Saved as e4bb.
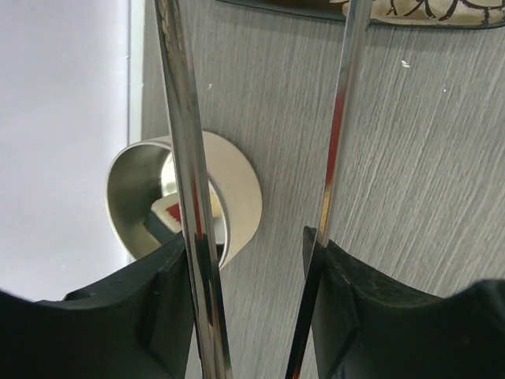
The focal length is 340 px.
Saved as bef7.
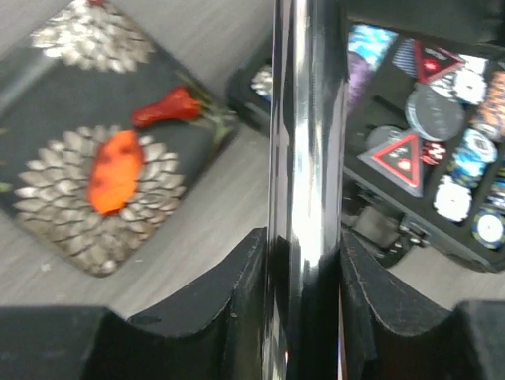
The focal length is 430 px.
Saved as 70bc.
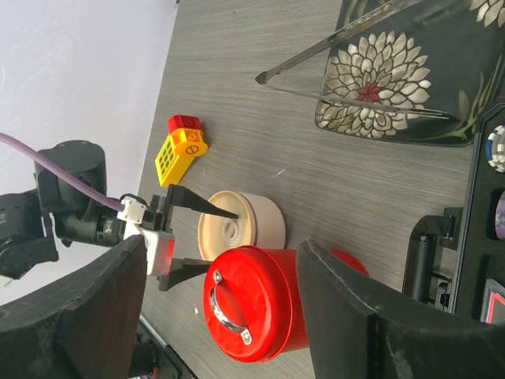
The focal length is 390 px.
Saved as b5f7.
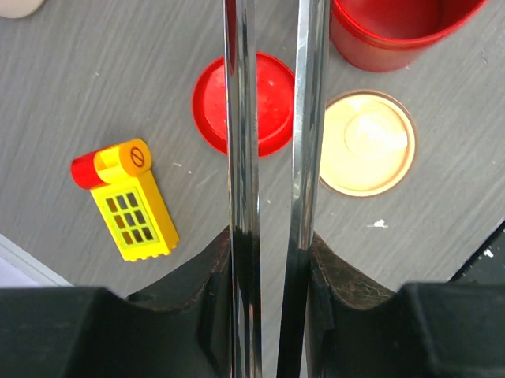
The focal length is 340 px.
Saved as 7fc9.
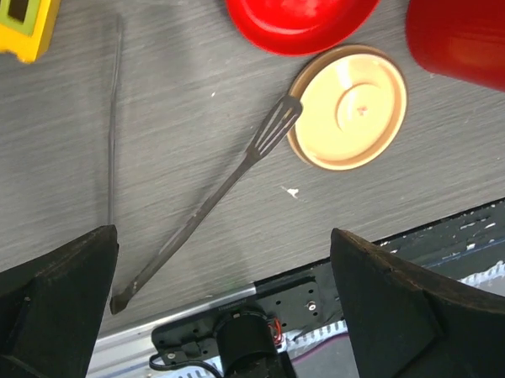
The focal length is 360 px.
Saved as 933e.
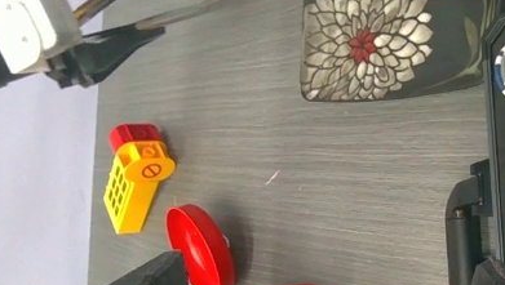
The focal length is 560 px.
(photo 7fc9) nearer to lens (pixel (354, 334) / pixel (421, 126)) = Pixel (354, 334).
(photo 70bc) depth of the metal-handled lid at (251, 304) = 33.9 centimetres.
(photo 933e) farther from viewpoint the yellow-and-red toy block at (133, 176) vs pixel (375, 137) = The yellow-and-red toy block at (133, 176).
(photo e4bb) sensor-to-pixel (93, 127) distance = 31.6 centimetres.
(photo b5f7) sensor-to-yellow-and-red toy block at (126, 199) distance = 39.6 centimetres.
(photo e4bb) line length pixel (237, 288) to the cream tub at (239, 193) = 12.6 centimetres.
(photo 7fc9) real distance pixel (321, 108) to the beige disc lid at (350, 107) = 2.8 centimetres.
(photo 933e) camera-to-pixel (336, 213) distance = 49.6 centimetres.
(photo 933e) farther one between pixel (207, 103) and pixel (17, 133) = Pixel (17, 133).
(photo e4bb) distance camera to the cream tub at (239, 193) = 24.9 centimetres.
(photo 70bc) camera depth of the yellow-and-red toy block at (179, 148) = 67.5 centimetres.
